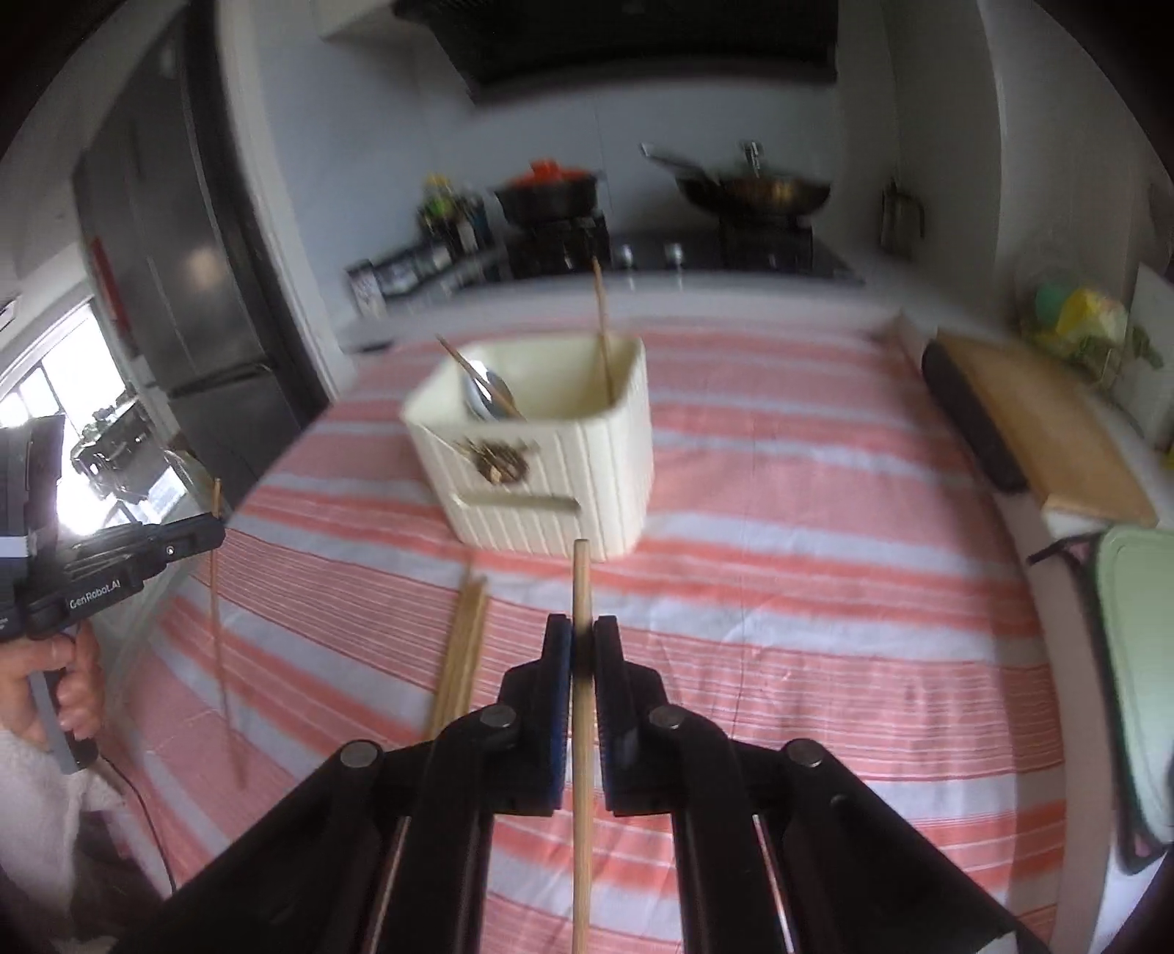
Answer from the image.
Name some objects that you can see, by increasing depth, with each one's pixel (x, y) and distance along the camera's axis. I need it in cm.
- white plastic basket: [578, 465], 27.3 cm
- metal spoon: [480, 401], 36.3 cm
- black wok: [756, 191], 58.6 cm
- black gas stove: [789, 247], 66.5 cm
- black pot: [527, 205], 75.6 cm

